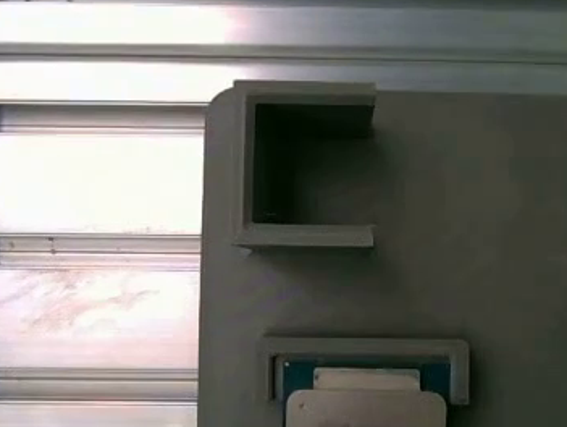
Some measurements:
**What's the camera depth reading for the spot at (370, 419)? Answer in a sentence.**
The image puts the spot at (370, 419) at a depth of 166 millimeters.

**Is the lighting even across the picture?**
No, the left side is very bright and washed out while the right side is dim.

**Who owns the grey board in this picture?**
I can't tell from the photo who owns it.

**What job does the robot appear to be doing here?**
Possibly an assembly or insertion task, but it's unclear.

**What's the depth to the spot at (532, 316)? Answer in a sentence.**
The camera's distance to the spot at (532, 316) comes out to 179 millimeters.

**Is pixel (301, 343) located more distant from the camera compared to pixel (47, 114)? Write 1 for yes and 0 for no.**
0

